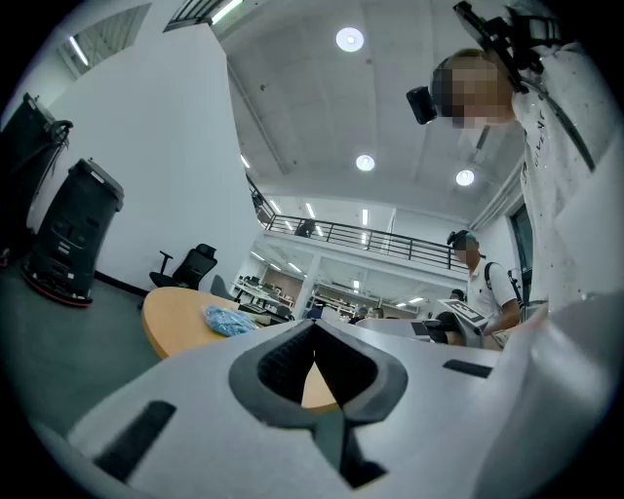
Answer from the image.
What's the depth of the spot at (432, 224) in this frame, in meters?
That's 4.265 m.
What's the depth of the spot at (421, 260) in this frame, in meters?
That's 3.979 m.
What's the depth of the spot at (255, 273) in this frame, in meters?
That's 6.093 m.
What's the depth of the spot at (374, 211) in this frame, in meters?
That's 5.059 m.
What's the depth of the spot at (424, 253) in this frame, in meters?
That's 3.995 m.
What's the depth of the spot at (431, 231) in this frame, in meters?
That's 4.229 m.
